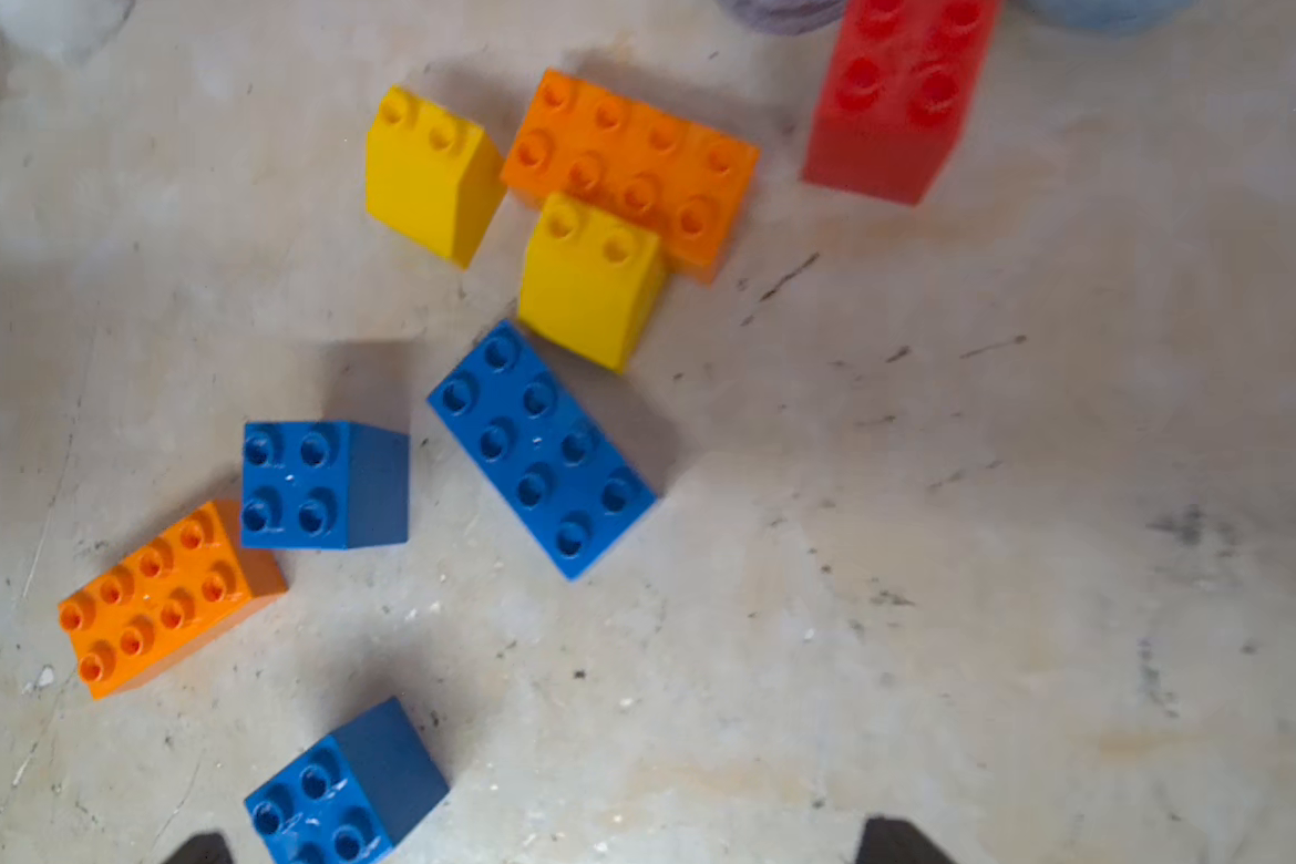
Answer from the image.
Operator: The long blue brick near 515,419 less wide than 2.3 inches?
Robot: Yep.
